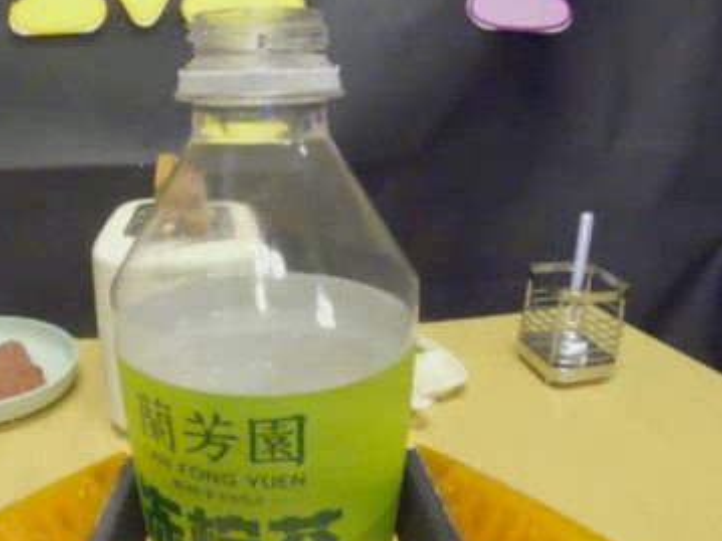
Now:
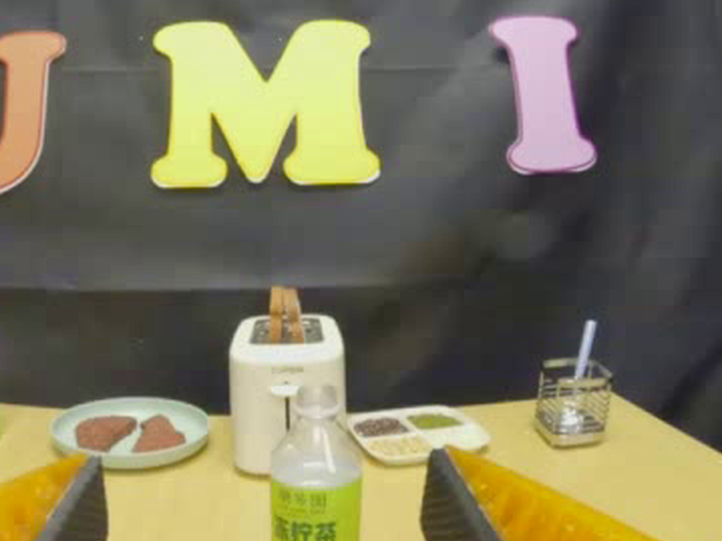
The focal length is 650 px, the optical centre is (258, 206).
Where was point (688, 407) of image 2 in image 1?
[667, 326]
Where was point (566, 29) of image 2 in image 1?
out of view
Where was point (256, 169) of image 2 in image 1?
[145, 11]
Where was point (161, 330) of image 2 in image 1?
[21, 225]
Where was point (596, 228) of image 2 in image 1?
[566, 105]
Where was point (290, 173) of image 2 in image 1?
[189, 15]
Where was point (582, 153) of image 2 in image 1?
[555, 13]
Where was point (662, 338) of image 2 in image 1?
[639, 243]
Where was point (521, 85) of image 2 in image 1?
out of view
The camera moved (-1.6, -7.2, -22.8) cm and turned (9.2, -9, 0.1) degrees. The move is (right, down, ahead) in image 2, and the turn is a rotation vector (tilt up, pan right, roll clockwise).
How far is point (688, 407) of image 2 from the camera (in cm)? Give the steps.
Same point in image 1: (667, 326)
Lens distortion: too large to triangulate
Estimated depth ≈ 94.5 cm
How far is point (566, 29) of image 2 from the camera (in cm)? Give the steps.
Same point in image 1: out of view, so can't triangulate
Estimated depth ≈ 97.7 cm
